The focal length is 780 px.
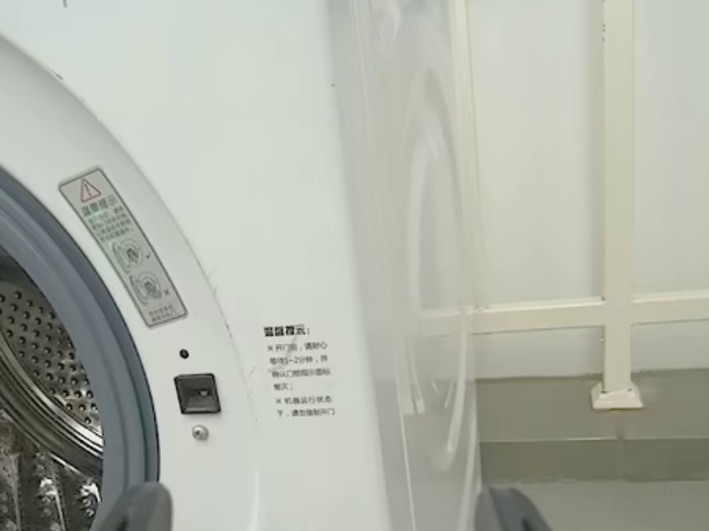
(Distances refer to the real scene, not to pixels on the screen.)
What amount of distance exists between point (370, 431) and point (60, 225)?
0.18m

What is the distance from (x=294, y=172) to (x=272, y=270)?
0.04 metres

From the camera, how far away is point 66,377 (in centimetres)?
74.8

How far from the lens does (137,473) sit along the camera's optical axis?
0.38 metres

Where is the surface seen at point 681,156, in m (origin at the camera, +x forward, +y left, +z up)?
(1.098, -0.432, 0.143)

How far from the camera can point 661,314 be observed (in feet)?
3.54

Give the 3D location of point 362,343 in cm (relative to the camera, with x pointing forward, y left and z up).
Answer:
(33.1, -0.1, -3.4)

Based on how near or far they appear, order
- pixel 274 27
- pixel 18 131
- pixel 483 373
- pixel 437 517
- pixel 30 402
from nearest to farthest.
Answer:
pixel 274 27, pixel 18 131, pixel 437 517, pixel 30 402, pixel 483 373

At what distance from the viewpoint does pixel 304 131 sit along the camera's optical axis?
31.4 centimetres

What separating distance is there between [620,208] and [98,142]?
0.83 m

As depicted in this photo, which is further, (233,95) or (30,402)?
(30,402)

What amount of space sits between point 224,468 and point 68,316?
0.356 ft

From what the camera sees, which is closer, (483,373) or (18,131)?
(18,131)

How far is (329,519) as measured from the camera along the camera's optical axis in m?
0.35

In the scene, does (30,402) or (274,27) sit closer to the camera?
(274,27)

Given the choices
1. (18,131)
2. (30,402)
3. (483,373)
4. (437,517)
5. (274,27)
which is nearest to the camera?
(274,27)

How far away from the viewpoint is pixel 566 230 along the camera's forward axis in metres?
1.12

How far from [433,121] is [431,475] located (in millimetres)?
231

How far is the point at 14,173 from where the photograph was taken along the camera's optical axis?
360 millimetres

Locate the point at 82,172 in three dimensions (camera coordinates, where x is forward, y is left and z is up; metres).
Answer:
(0.352, 0.126, 0.043)

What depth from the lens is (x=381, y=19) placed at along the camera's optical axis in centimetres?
37.8

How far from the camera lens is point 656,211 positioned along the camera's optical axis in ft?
3.67

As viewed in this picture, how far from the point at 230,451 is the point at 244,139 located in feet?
0.51
